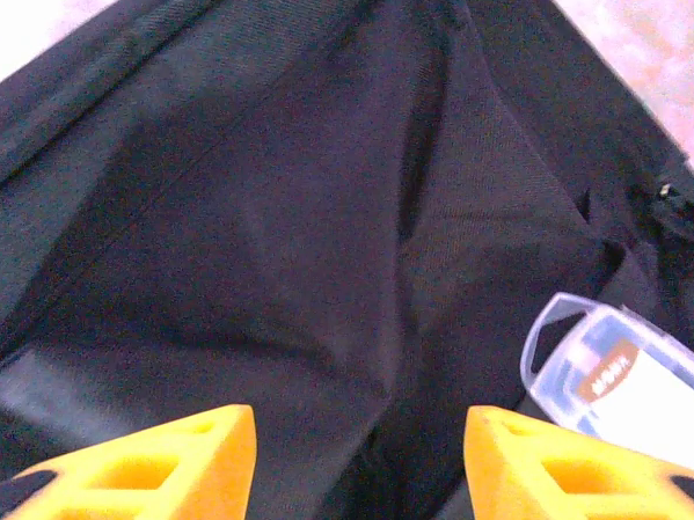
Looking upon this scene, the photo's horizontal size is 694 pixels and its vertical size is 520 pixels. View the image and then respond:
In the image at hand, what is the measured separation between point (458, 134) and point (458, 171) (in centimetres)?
1.6

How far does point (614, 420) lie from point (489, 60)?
0.167 metres

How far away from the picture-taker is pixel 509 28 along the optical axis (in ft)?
0.725

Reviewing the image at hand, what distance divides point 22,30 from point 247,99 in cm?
16.5

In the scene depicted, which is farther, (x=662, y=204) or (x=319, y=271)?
(x=662, y=204)

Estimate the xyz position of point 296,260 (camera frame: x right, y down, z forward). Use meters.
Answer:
(-0.019, 0.000, 0.171)

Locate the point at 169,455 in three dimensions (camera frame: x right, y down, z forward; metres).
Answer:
(-0.028, 0.030, 0.071)

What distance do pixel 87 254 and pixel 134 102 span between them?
55mm

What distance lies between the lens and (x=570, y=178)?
0.744 ft

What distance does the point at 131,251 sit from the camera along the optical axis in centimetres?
16.1

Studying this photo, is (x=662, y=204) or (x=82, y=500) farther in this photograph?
(x=662, y=204)

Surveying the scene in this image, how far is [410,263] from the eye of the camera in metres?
0.190

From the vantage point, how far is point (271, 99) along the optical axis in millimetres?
178

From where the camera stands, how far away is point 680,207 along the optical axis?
0.239 m

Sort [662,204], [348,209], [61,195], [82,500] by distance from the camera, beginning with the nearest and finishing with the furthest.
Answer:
1. [82,500]
2. [61,195]
3. [348,209]
4. [662,204]

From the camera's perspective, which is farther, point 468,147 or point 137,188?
point 468,147

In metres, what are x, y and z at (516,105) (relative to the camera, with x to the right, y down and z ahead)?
(0.083, -0.075, 0.220)

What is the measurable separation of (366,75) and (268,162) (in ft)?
0.187

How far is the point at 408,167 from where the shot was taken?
19.2cm

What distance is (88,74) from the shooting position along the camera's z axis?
15.7cm

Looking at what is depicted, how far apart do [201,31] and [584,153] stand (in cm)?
18.7

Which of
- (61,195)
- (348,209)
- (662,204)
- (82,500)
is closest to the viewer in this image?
(82,500)

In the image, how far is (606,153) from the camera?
0.757 ft
